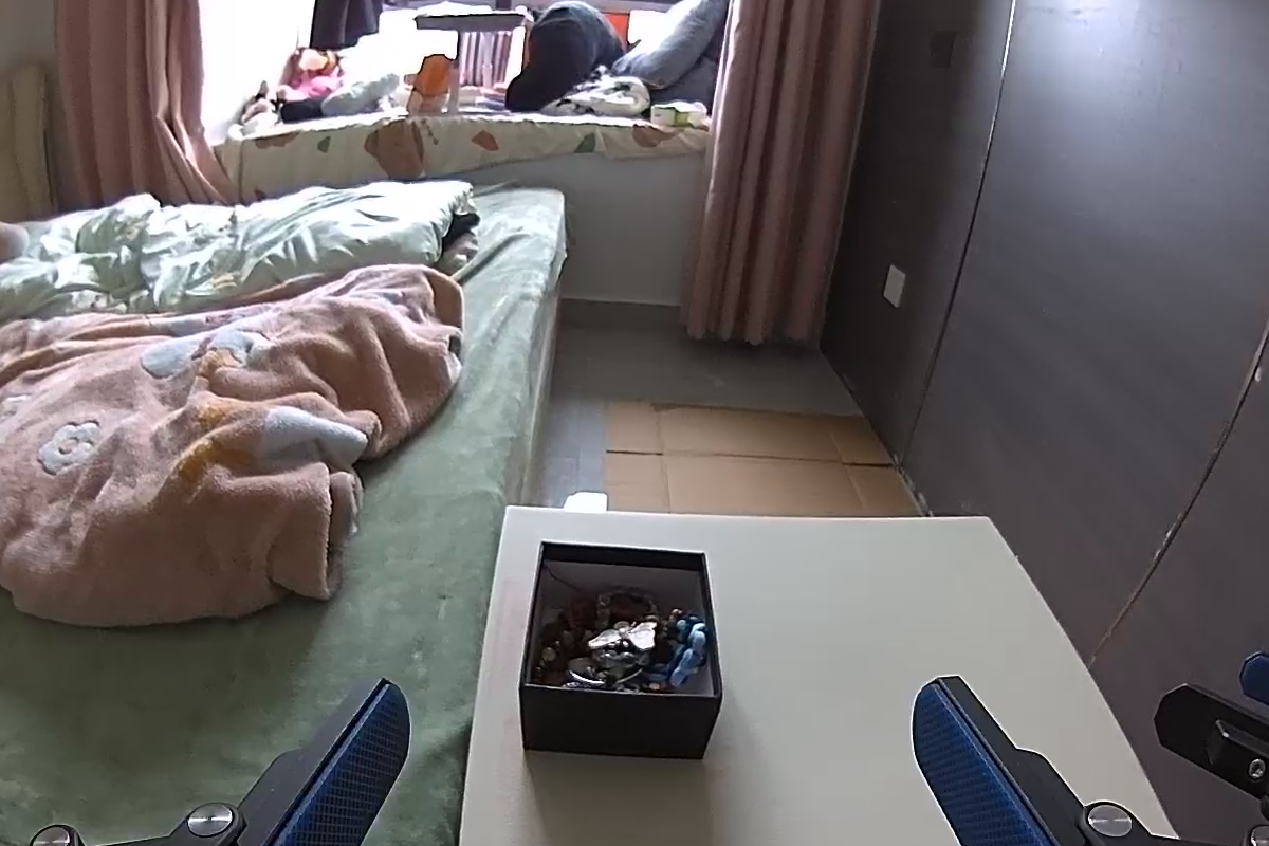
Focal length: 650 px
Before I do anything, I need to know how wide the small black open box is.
0.110m wide.

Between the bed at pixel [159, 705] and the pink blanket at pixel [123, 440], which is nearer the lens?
The bed is in front.

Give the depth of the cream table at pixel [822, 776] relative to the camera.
0.343m from the camera.

